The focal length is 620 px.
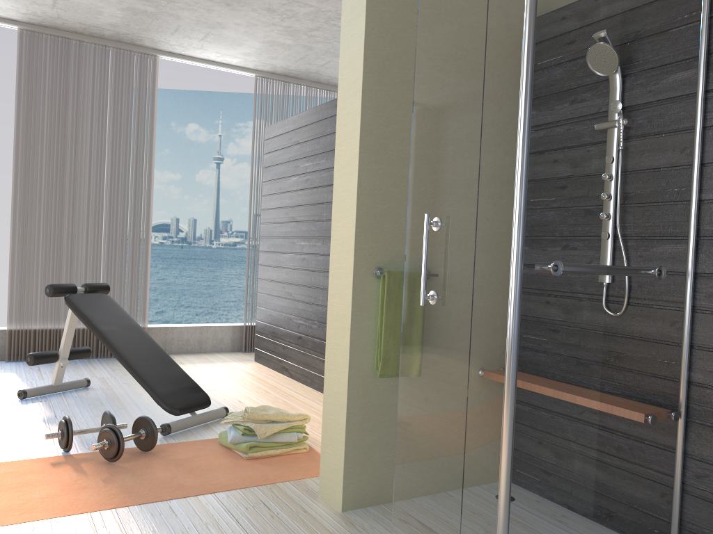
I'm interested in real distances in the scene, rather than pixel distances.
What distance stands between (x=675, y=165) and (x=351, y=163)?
1157 millimetres

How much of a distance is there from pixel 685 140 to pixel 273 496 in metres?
2.06

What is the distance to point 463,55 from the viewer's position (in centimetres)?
193

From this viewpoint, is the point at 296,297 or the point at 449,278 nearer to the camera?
the point at 449,278

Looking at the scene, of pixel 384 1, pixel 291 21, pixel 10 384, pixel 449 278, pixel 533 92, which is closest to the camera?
pixel 533 92

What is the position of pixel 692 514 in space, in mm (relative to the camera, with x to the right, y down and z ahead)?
(1155, 853, 2122)

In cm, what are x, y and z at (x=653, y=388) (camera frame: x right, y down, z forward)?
(98, 40, 204)

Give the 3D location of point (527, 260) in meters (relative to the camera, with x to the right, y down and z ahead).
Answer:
(0.48, -0.02, 1.72)

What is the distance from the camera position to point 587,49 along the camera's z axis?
181cm

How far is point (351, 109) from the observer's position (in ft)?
8.10

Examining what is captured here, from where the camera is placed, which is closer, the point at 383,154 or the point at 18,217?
the point at 383,154

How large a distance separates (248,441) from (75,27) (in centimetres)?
388

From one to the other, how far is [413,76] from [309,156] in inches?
93.2

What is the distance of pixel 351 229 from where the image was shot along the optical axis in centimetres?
244

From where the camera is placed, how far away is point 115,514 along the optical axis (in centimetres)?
232

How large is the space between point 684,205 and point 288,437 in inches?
80.4

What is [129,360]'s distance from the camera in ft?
11.8

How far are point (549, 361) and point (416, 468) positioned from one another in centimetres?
61

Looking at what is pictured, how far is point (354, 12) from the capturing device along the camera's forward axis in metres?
2.48

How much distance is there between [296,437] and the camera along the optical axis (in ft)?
10.1

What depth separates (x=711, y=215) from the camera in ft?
6.88

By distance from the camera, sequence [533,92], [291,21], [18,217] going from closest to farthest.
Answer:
[533,92] < [291,21] < [18,217]

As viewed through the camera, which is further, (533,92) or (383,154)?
(383,154)
